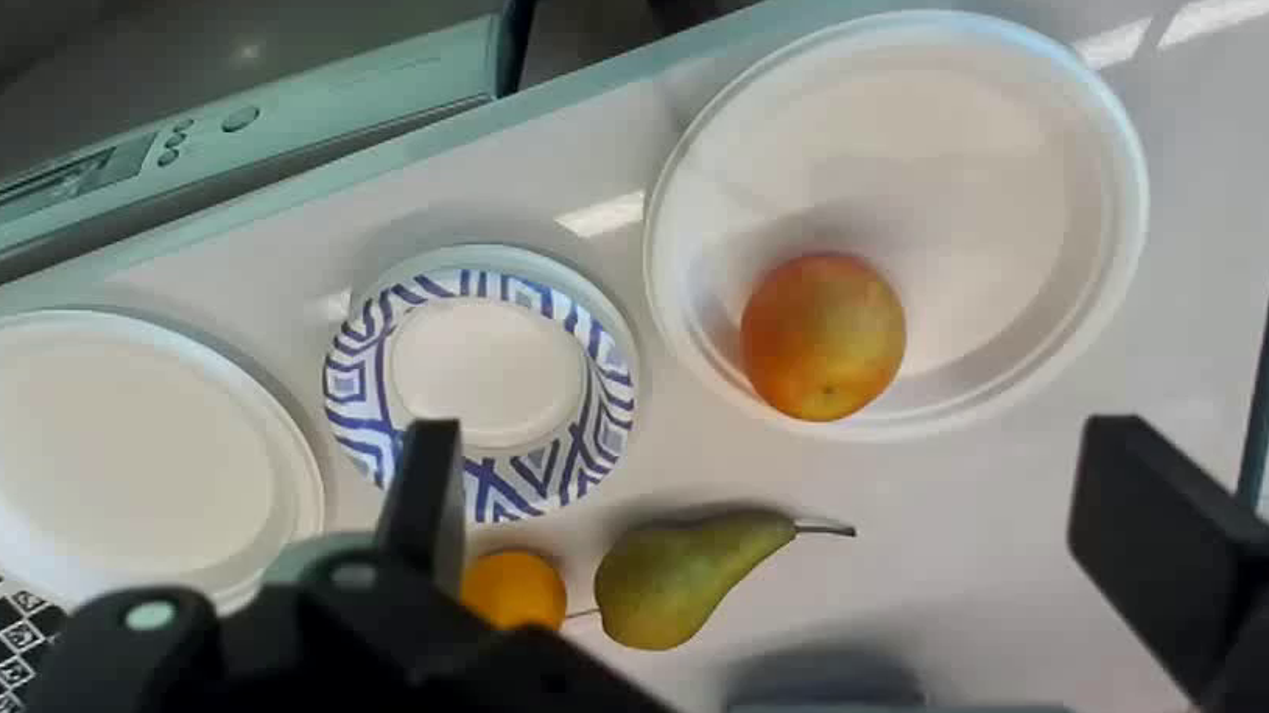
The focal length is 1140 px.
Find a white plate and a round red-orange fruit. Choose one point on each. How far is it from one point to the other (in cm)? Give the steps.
White plate: pixel (958, 179), depth: about 51.4 cm
Round red-orange fruit: pixel (822, 337), depth: about 50.1 cm
Difference in the image plane: about 9.5 cm
Depth difference = 51.4 - 50.1 = 1.3 cm
Total distance = sqrt(difference in the image plane^2 + depth difference^2) = sqrt(9.5^2 + 1.3^2) = 9.6 cm
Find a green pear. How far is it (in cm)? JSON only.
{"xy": [685, 576], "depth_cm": 60.8}
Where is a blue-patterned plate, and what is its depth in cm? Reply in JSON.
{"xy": [491, 372], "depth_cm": 58.7}
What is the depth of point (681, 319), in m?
0.552
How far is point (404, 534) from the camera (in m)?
0.127
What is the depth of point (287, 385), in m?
0.602
